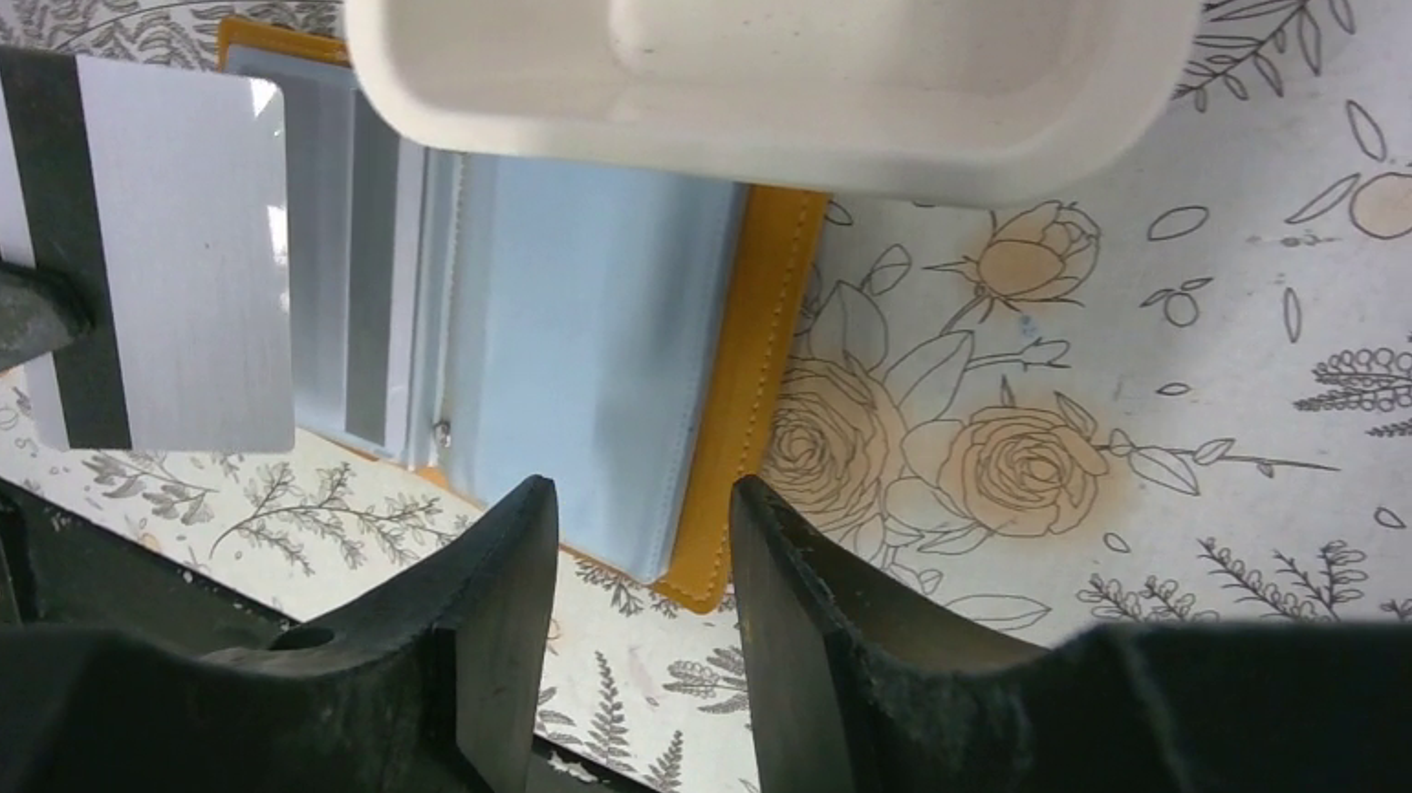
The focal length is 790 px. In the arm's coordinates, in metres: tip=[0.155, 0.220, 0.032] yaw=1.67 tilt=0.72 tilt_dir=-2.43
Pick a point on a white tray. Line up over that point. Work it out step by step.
White tray: at (938, 76)
Where the gripper would land: (683, 461)
Gap right in the picture ≈ 0.042 m
Gap up in the picture ≈ 0.073 m
Picture right, in the arm's axes = (cos(yaw), sin(yaw)) = (cos(1.67), sin(1.67)) = (-0.099, 0.995)
Picture up, in the arm's axes = (-sin(yaw), cos(yaw)) = (-0.995, -0.099)
Move = gap right × picture right + gap up × picture up = 0.042 × (-0.099, 0.995) + 0.073 × (-0.995, -0.099) = (-0.077, 0.035) m
New position = tip + move = (0.155, 0.220) + (-0.077, 0.035) = (0.078, 0.255) m
Length of the move = √((-0.077)² + 0.035²) = 0.085 m
Lined up before moving (within 0.02 m)? 0.085 ≥ 0.02, so no
